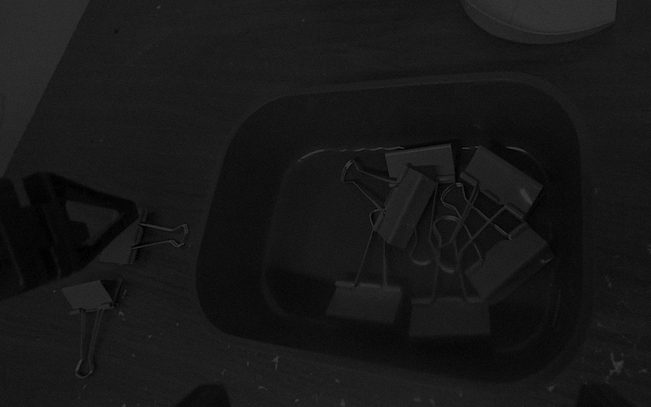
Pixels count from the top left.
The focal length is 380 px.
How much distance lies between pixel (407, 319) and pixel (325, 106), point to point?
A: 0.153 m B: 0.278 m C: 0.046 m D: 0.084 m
A: 0.153 m
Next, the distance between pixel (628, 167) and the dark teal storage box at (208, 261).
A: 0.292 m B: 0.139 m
A: 0.292 m
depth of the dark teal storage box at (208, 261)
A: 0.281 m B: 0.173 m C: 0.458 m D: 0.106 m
A: 0.281 m
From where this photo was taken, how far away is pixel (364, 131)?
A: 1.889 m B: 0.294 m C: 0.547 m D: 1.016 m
B: 0.294 m
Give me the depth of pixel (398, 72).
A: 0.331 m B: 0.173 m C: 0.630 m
A: 0.331 m
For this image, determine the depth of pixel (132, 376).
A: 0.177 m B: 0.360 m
B: 0.360 m
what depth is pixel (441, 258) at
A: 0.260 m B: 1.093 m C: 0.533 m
A: 0.260 m
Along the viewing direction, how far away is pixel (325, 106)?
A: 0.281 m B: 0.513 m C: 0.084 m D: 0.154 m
A: 0.281 m
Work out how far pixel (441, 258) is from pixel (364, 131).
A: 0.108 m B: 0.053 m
A: 0.108 m
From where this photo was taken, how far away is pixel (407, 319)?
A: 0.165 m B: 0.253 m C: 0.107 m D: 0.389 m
B: 0.253 m
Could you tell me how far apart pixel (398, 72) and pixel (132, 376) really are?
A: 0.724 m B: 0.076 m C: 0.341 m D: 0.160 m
C: 0.341 m
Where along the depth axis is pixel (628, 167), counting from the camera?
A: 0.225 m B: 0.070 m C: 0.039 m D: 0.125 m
A: 0.225 m
